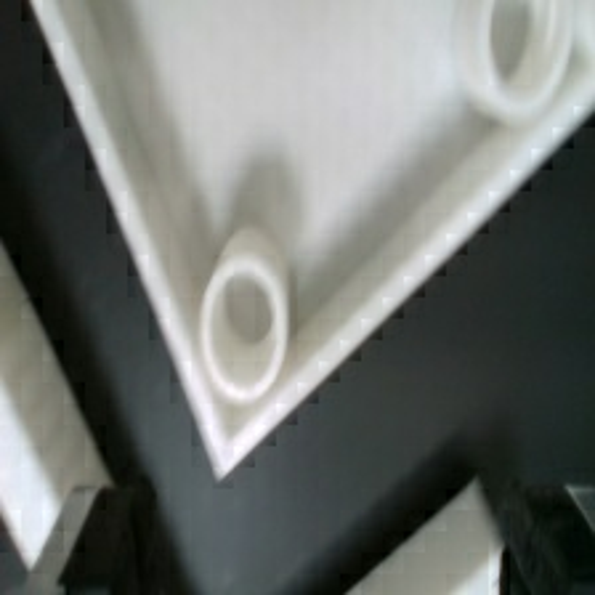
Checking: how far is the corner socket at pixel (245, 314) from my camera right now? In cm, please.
18.5 centimeters.

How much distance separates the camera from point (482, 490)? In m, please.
0.205 meters.

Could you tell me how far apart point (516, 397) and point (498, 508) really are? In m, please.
0.034 meters.

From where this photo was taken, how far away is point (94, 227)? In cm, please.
17.8 centimeters.

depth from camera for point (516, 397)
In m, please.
0.199 meters.

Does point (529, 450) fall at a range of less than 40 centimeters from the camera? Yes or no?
Yes.

